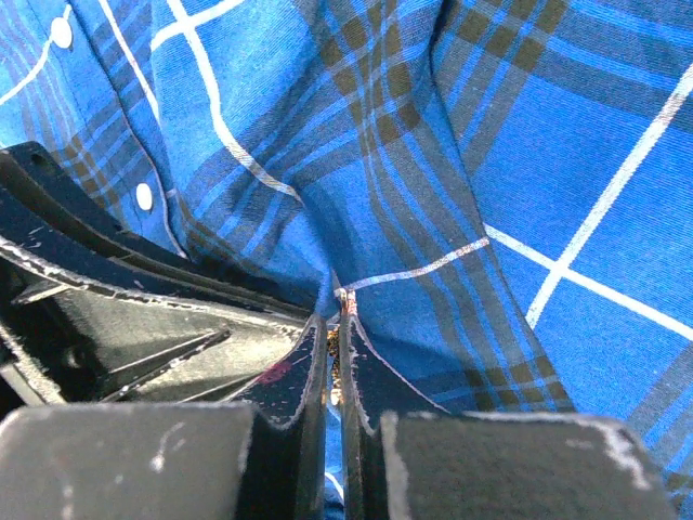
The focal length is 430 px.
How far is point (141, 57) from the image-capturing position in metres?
0.187

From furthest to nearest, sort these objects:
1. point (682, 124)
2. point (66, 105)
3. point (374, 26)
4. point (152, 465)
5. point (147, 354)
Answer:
point (66, 105) → point (147, 354) → point (374, 26) → point (682, 124) → point (152, 465)

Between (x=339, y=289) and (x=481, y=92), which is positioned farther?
(x=339, y=289)

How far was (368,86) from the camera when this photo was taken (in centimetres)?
12.7

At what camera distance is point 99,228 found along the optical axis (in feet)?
0.468

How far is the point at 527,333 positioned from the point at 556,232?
0.112ft

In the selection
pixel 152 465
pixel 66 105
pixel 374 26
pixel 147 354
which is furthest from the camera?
pixel 66 105

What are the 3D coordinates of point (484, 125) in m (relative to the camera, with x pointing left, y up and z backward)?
(-0.040, 0.040, -0.123)

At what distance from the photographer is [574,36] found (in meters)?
0.108

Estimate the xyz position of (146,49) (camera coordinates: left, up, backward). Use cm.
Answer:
(8.8, 9.4, -18.4)

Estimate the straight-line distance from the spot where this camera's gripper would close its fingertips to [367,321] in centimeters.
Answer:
1.5

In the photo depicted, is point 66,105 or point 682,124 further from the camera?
point 66,105

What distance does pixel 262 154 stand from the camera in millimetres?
139

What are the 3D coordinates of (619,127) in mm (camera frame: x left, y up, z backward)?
(-69, 35, -107)

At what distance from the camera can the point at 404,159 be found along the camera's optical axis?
130 mm

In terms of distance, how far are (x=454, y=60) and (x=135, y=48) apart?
0.146 m

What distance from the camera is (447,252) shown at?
137 millimetres

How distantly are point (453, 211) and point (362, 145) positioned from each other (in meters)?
0.036

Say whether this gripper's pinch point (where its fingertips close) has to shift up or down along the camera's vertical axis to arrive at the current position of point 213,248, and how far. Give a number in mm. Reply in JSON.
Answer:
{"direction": "up", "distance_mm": 26}

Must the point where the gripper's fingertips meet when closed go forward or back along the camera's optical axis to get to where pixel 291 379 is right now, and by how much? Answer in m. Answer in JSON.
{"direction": "back", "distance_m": 0.060}

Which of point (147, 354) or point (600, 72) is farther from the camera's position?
point (147, 354)

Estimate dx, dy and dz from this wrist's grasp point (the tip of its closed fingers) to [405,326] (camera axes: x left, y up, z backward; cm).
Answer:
(-2.5, -0.2, -0.4)

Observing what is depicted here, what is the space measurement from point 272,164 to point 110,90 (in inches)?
4.43

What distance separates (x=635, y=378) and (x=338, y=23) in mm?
132

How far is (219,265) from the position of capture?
6.67 inches

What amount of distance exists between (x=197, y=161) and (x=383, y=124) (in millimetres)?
63

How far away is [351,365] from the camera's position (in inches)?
3.88
